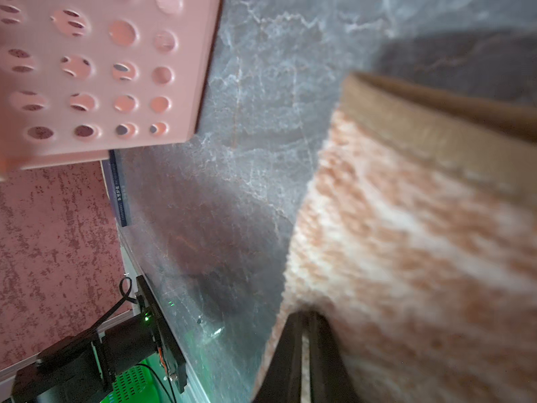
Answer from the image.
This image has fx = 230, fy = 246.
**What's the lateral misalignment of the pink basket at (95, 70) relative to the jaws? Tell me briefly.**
Approximately 91mm to the left.

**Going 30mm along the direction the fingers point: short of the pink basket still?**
yes

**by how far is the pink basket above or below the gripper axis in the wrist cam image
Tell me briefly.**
Roughly 90mm up.

